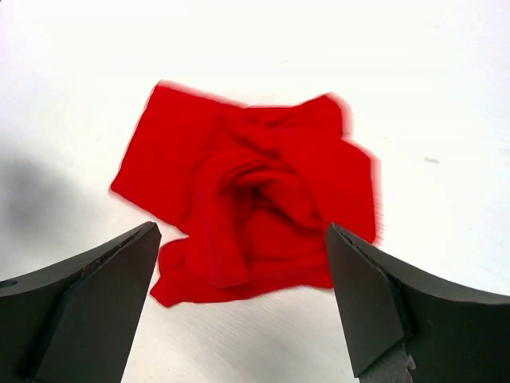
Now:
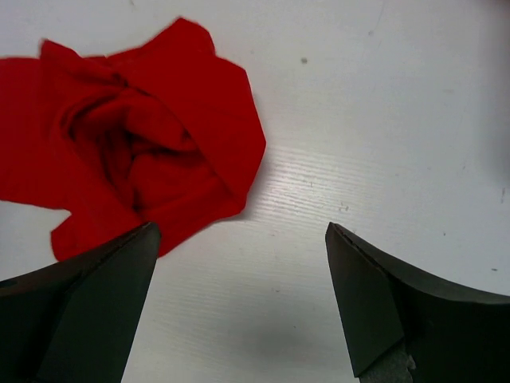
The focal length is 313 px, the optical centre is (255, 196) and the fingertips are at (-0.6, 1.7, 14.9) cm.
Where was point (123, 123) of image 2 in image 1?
[261, 186]
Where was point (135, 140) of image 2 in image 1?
[260, 198]
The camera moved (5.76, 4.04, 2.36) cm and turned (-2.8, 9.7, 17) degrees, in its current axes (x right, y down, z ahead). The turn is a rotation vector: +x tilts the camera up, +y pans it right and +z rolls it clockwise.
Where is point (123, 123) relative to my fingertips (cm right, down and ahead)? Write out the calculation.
Same point in image 1: (261, 186)
Lens distortion: small
Corrected for the turn = (261, 186) rotated by (2.8, -9.7, -17) degrees = (203, 177)
Disparity in x = 203 − 123 = 80 px
Pixels from centre = 203 − 255 = -52 px
Depth = (focal length × move right − pixels from centre × move ahead) ÷ disparity = (313 × 5.76 − (-52) × 2.36) ÷ 80 = (1802.88 − (-122.72)) ÷ 80 = 1925.6 ÷ 80 = 24.1 cm
Right of the camera = (x − centre x) × depth ÷ focal length = (123 − 255) × 24.1 ÷ 313 = -10.2 cm
Down from the camera = (y − centre y) × depth ÷ focal length = (123 − 196) × 24.1 ÷ 313 = -5.6 cm
From the fingertips = (right, down, depth) − fingertips = (-10.2, -5.6, 24.1) − (-0.6, 1.7, 14.9) = (-9.6, -7.3, 9.2) cm
Between the fingers? no
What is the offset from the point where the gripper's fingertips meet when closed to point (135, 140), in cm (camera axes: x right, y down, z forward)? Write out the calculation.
Same point in image 1: (260, 198)
Lens distortion: small
Corrected for the turn = (260, 198) rotated by (2.8, -9.7, -17) degrees = (205, 189)
Disparity in x = 205 − 135 = 70 px
Pixels from centre = 205 − 255 = -50 px
Depth = (focal length × move right − pixels from centre × move ahead) ÷ disparity = (313 × 5.76 − (-50) × 2.36) ÷ 70 = (1802.88 − (-118)) ÷ 70 = 1920.88 ÷ 70 = 27.4 cm
Right of the camera = (x − centre x) × depth ÷ focal length = (135 − 255) × 27.4 ÷ 313 = -10.5 cm
Down from the camera = (y − centre y) × depth ÷ focal length = (140 − 196) × 27.4 ÷ 313 = -4.9 cm
From the fingertips = (right, down, depth) − fingertips = (-10.5, -4.9, 27.4) − (-0.6, 1.7, 14.9) = (-9.9, -6.6, 12.5) cm
Between the fingers? no
